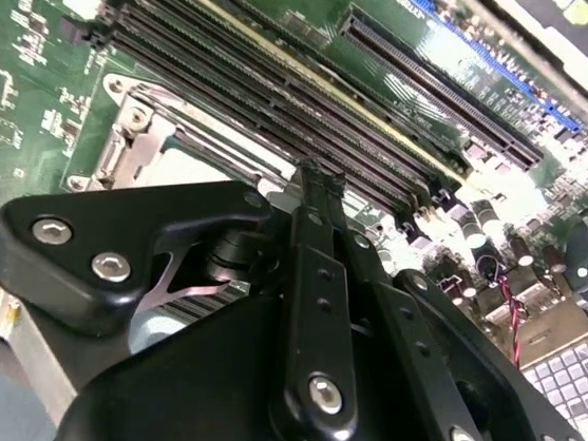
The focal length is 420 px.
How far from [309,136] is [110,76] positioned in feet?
0.26

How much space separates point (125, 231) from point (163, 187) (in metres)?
0.02

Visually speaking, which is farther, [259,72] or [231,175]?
[231,175]

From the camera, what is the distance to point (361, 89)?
15.4 cm

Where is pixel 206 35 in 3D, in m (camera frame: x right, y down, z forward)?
(-0.030, -0.063, 0.140)

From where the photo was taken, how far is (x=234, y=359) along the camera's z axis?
70 mm

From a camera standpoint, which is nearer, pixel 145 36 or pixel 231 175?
pixel 145 36

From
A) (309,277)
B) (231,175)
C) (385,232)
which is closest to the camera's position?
(309,277)

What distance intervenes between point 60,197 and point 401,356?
7.2cm

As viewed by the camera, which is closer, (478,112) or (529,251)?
(478,112)

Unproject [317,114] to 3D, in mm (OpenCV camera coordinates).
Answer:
(9, -40, 159)

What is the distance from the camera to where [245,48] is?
0.468 feet

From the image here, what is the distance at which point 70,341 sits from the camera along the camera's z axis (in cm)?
6.7

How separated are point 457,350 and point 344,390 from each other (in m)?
0.05

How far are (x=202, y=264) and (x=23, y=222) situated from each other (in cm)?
4.5

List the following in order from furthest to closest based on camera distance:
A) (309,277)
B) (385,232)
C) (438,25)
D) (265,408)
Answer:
1. (385,232)
2. (438,25)
3. (309,277)
4. (265,408)

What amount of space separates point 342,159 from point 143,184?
0.279 feet

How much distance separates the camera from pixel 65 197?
80 mm

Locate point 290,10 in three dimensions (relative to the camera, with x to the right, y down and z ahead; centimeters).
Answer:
(-0.1, -7.0, 13.8)

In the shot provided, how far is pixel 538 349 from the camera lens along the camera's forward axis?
189mm

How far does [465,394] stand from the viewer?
93mm

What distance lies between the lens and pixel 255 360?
0.234ft

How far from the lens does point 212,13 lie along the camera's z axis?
0.14 m
